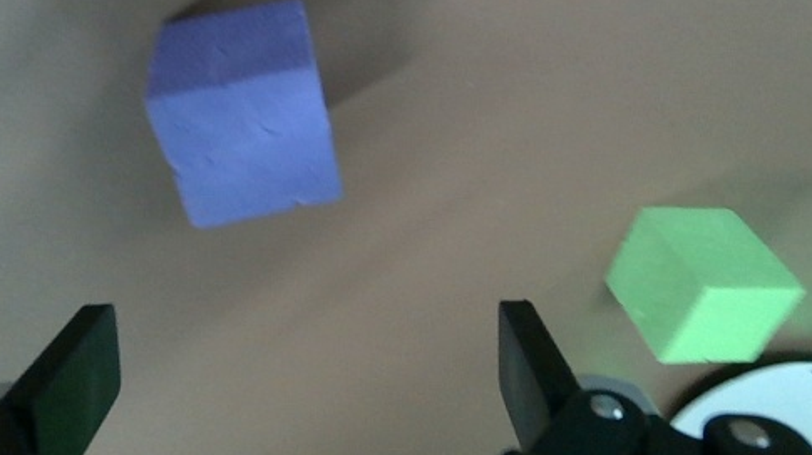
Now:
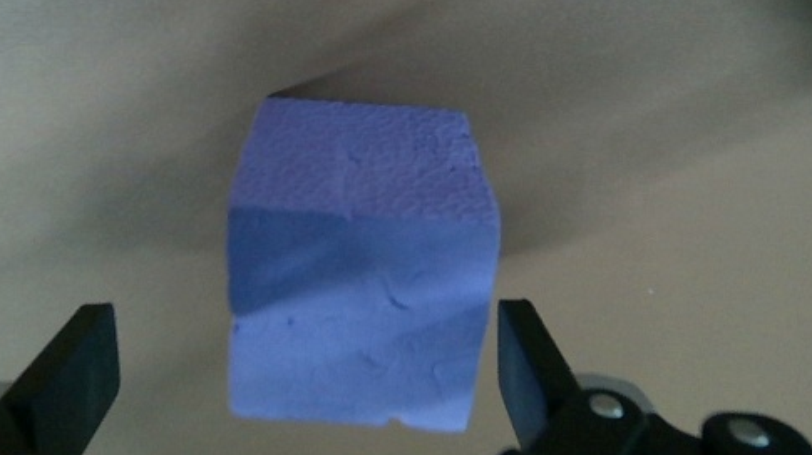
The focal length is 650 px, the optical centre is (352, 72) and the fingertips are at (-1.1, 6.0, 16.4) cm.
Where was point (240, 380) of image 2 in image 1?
[193, 206]
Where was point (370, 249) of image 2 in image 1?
[241, 103]
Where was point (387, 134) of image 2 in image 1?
[244, 28]
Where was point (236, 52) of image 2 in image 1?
out of view
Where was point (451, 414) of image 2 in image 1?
[328, 188]
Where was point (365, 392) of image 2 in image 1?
[272, 190]
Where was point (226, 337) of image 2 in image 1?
[174, 181]
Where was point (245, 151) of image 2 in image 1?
[152, 65]
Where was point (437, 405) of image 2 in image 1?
[317, 186]
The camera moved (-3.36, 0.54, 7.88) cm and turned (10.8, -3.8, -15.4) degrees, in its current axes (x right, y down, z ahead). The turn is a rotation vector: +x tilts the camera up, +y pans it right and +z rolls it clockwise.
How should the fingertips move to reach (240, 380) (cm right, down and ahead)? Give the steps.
In image 1: (193, 206)
Lens distortion: small
Corrected for the turn = (193, 206) rotated by (-10.8, 3.8, 15.4) degrees = (183, 291)
Disparity in y = 291 - 380 = -89 px
Pixels from centre = 291 - 72 = 219 px
Depth = (focal length × move down - pixels from centre × move ahead) / disparity = (650 × 0.54 - 219 × 7.88) / (-89) = (351 - 1725.72) / (-89) = -1374.72 / (-89) = 15.4 cm
Right of the camera = (x - centre x) × depth / focal length = (240 - 352) × 15.4 / 650 = -2.7 cm
Down from the camera = (y - centre y) × depth / focal length = (380 - 72) × 15.4 / 650 = 7.3 cm
From the fingertips = (right, down, depth) - fingertips = (-2.7, 7.3, 15.4) - (-1.1, 6.0, 16.4) = (-1.6, 1.3, -1.0) cm
Between the fingers? maybe
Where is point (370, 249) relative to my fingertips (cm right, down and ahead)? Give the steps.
In image 1: (241, 103)
Lens distortion: small
Corrected for the turn = (241, 103) rotated by (-10.8, 3.8, 15.4) degrees = (262, 200)
Disparity in x = 262 - 370 = -108 px
Pixels from centre = 262 - 352 = -90 px
Depth = (focal length × move right - pixels from centre × move ahead) / disparity = (650 × (-3.36) - (-90) × 7.88) / (-108) = (-2184 - (-709.2)) / (-108) = -1474.8 / (-108) = 13.7 cm
Right of the camera = (x - centre x) × depth / focal length = (370 - 352) × 13.7 / 650 = 0.4 cm
Down from the camera = (y - centre y) × depth / focal length = (249 - 72) × 13.7 / 650 = 3.7 cm
From the fingertips = (right, down, depth) - fingertips = (0.4, 3.7, 13.7) - (-1.1, 6.0, 16.4) = (1.5, -2.3, -2.7) cm
Between the fingers? no
